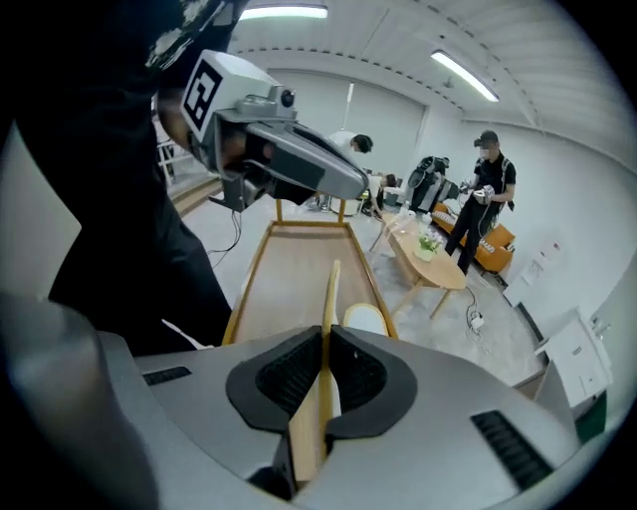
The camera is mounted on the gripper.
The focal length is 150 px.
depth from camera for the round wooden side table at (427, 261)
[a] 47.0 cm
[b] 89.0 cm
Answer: [b] 89.0 cm
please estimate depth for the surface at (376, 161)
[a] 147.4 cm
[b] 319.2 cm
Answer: [b] 319.2 cm
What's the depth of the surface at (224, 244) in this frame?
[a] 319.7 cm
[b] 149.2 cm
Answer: [b] 149.2 cm
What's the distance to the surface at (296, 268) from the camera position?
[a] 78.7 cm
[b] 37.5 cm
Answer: [b] 37.5 cm
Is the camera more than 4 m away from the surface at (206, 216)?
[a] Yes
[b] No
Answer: [b] No
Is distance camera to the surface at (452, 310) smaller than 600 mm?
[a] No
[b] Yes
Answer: [a] No
